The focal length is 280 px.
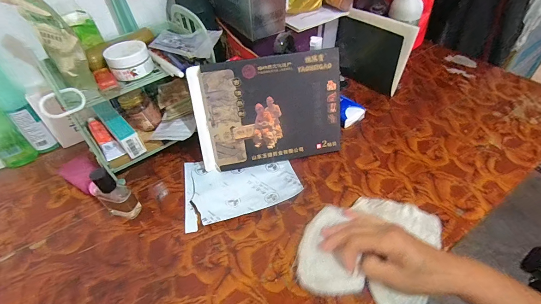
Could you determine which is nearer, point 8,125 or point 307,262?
point 307,262

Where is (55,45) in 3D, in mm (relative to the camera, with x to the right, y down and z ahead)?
(-279, -139, 366)

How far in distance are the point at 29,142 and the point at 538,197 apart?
217.2 centimetres

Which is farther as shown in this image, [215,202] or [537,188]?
[537,188]

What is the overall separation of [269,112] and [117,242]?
28.2 centimetres

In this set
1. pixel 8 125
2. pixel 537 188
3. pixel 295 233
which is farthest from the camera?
pixel 537 188

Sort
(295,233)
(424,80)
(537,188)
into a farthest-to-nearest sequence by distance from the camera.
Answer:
(537,188) → (424,80) → (295,233)

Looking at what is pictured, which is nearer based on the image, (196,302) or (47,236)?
(196,302)

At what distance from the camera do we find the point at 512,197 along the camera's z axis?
5.065 feet

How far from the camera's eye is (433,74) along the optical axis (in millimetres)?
630

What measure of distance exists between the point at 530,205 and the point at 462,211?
1.582m

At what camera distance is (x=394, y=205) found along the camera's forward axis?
15.66 inches

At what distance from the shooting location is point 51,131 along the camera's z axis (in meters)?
0.496

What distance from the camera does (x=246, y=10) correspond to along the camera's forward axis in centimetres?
42.9

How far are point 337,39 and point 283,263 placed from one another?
0.461m

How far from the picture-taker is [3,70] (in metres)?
0.430

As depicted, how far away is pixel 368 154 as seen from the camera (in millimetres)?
473

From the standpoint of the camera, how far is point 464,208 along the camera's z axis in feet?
1.308

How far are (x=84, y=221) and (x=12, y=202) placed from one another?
0.137 m

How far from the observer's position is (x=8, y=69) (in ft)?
1.426

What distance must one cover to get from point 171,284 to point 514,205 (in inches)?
73.04

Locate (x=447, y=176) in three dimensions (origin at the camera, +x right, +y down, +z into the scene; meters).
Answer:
(0.276, 0.038, 0.439)

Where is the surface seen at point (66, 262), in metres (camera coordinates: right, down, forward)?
(-0.266, 0.145, 0.368)
